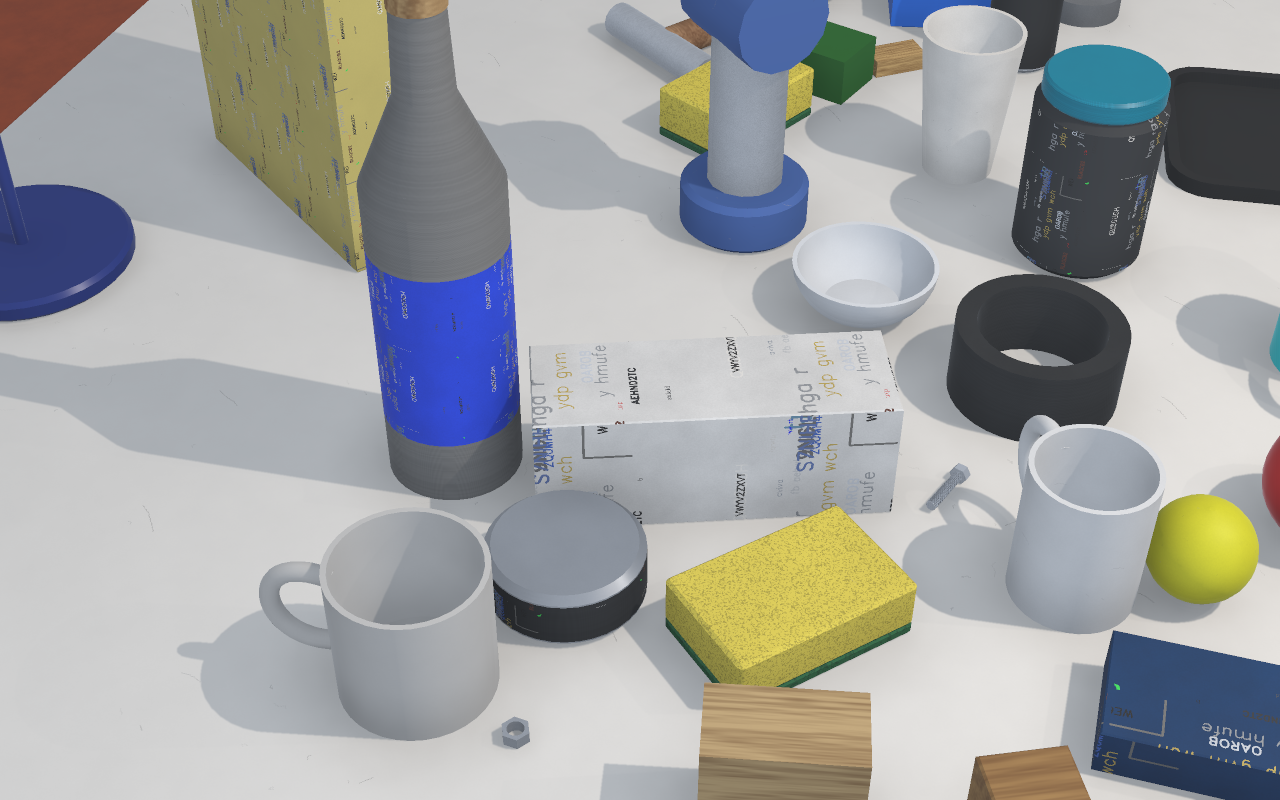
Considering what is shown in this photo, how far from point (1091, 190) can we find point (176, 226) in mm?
598

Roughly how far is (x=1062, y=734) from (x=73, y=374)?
0.612 m

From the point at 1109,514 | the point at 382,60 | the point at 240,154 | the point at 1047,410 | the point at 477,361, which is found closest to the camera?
the point at 1109,514

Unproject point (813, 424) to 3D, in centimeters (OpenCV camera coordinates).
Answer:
(9.1, 1.3, 92.9)

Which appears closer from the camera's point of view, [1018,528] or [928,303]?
[1018,528]

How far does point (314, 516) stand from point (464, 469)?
3.42 inches

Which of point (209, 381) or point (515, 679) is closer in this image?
point (515, 679)

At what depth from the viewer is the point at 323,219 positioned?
115.7cm

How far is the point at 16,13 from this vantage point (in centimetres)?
278.6

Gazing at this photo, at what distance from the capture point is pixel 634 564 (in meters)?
0.896

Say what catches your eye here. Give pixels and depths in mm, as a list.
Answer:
- ball [1202,549]: 886 mm

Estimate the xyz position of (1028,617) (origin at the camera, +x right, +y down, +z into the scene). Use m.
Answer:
(0.201, 0.113, 0.915)

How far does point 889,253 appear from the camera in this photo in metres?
1.131

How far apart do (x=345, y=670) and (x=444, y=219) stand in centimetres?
22.3

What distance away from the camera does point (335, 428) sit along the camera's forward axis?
1.028 meters

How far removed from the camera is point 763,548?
905 mm

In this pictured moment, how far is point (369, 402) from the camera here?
1046 millimetres

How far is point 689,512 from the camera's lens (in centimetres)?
96.3
